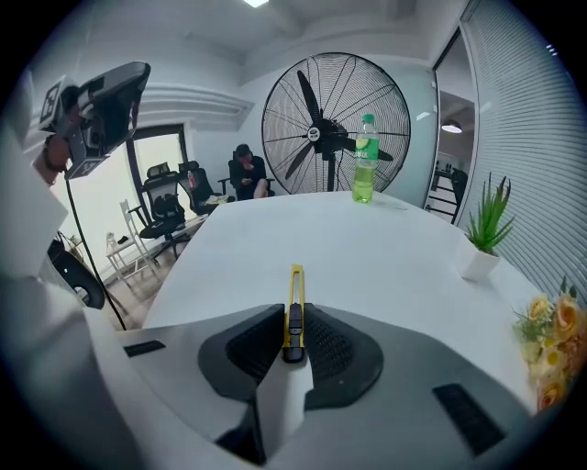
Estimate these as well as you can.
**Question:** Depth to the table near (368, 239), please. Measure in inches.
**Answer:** 8.5

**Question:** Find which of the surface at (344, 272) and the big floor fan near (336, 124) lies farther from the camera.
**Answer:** big floor fan near (336, 124)

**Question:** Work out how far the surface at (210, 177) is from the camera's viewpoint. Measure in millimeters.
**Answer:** 2049

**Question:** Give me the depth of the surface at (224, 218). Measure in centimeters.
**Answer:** 32.3

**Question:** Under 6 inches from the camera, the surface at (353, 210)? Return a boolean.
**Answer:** False

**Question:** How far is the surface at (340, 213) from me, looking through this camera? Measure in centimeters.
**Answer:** 31.4

